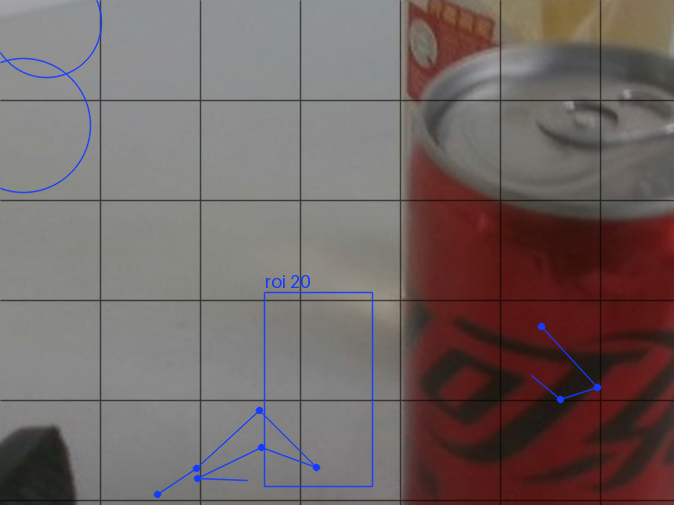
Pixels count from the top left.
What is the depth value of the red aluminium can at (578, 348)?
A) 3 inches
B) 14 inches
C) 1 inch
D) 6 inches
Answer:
D
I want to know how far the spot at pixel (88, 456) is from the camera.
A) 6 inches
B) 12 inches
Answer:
B
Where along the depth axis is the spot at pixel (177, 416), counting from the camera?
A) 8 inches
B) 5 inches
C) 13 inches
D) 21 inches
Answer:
C
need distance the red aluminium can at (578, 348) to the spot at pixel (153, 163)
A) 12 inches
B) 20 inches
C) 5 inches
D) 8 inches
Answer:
A
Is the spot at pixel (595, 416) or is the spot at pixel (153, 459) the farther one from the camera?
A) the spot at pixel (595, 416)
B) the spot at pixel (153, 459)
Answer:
B
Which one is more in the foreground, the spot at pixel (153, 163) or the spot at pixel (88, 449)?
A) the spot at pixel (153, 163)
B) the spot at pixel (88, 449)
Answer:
B
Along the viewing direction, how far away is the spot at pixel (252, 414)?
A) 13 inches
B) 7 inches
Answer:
A
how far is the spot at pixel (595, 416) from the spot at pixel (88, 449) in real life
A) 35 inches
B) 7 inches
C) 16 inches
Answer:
B
